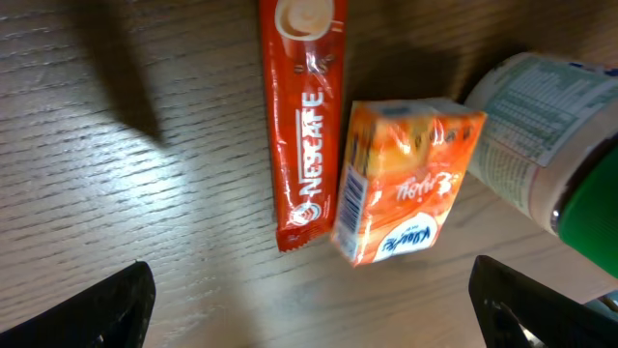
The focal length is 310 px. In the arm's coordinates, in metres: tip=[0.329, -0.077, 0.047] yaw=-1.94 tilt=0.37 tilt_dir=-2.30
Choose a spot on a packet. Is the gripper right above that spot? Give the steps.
Packet: at (412, 138)
Spot straight below the gripper: (262, 185)
Offset right in the picture ≈ 0.050 m
Offset up in the picture ≈ 0.030 m
Picture right, in the arm's axes = (cos(yaw), sin(yaw)) = (cos(-1.94), sin(-1.94)) = (-0.361, -0.933)
Picture up, in the arm's axes = (-sin(yaw), cos(yaw)) = (0.933, -0.361)
Move = offset right × picture right + offset up × picture up = 0.050 × (-0.361, -0.933) + 0.030 × (0.933, -0.361) = (0.010, -0.057) m
Goal = tip + move = (0.329, -0.077) + (0.010, -0.057) = (0.339, -0.134) m
Length of the move = √(0.010² + (-0.057)²) = 0.058 m
Lined up (within 0.02 m)? 0.058 ≥ 0.02, so no
